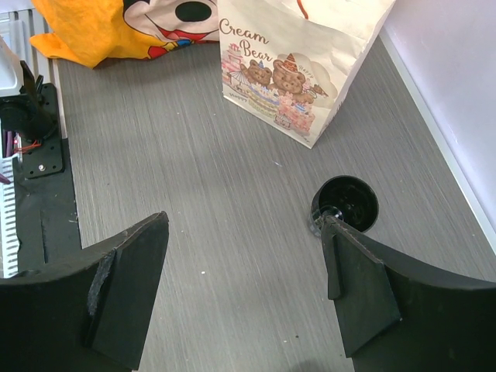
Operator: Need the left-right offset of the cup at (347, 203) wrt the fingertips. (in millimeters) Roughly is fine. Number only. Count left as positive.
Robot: -161
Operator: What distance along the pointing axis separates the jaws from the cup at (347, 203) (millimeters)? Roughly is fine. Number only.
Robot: 212
